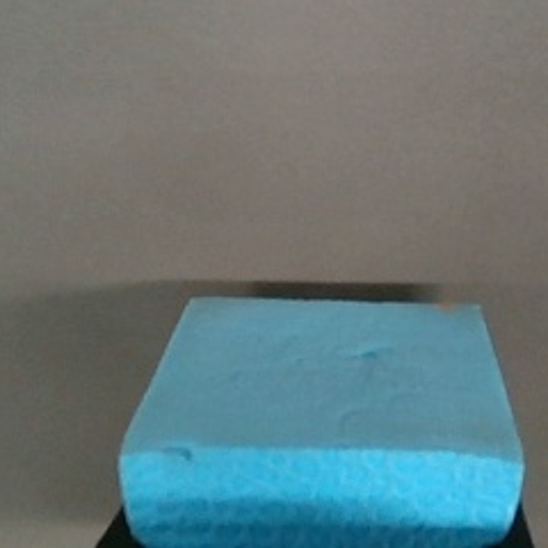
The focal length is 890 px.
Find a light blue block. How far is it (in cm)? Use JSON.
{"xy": [323, 460], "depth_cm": 12.6}
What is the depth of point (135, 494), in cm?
12.5
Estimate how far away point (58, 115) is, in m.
0.174
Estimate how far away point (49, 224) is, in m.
0.184
